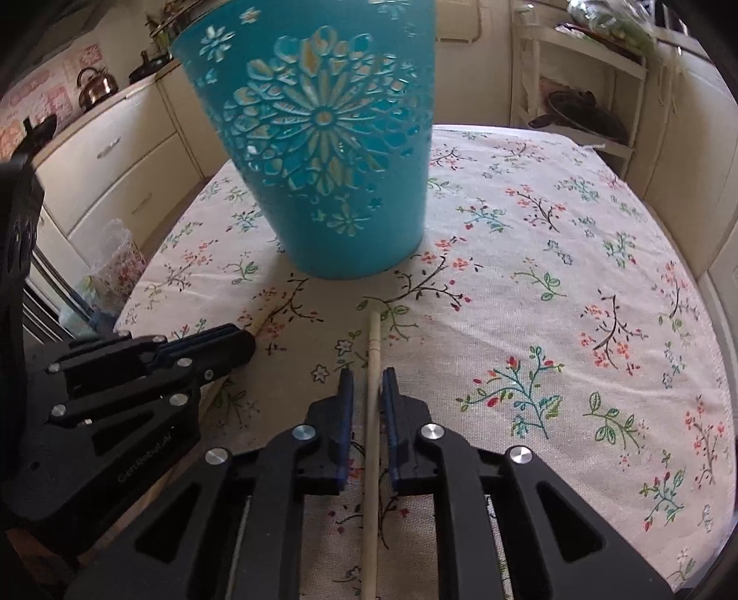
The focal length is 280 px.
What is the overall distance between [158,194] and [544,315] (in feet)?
4.967

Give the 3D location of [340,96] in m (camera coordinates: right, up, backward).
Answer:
(-0.011, 0.078, -0.082)

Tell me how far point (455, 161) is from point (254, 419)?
0.899ft

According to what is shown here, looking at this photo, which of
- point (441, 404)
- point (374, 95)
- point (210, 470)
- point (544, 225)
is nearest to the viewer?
point (210, 470)

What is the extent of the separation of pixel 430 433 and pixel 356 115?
11.5 centimetres

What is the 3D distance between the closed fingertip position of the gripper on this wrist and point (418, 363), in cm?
2.5

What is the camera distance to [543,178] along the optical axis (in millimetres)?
212

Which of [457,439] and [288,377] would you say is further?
[288,377]

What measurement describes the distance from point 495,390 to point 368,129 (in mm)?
126

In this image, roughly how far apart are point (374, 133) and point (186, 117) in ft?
4.882

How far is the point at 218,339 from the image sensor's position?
124mm

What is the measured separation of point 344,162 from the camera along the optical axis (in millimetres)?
108

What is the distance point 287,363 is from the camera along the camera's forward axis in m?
0.143

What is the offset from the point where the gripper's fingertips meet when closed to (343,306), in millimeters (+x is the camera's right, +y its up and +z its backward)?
(-16, 38, -32)

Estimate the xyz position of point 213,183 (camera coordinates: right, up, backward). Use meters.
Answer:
(-0.197, 0.160, -0.295)

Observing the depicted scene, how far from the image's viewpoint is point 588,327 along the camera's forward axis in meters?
0.126

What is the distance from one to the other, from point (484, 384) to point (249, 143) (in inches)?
5.91

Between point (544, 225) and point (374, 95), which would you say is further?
point (544, 225)

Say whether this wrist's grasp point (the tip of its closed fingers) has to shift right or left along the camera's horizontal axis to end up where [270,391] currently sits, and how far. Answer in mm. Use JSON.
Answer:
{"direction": "left", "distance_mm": 52}

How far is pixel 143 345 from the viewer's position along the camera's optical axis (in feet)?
0.353

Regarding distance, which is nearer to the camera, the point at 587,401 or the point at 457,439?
the point at 457,439

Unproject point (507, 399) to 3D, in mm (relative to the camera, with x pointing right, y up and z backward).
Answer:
(64, -42, -115)

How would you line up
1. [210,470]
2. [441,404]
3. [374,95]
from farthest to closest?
[441,404]
[374,95]
[210,470]

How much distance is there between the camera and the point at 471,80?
65.7 cm

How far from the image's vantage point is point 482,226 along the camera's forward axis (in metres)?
0.183

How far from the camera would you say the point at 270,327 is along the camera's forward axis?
15.9 centimetres

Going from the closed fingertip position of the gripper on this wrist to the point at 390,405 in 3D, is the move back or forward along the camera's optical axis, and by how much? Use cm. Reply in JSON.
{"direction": "back", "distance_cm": 3.2}
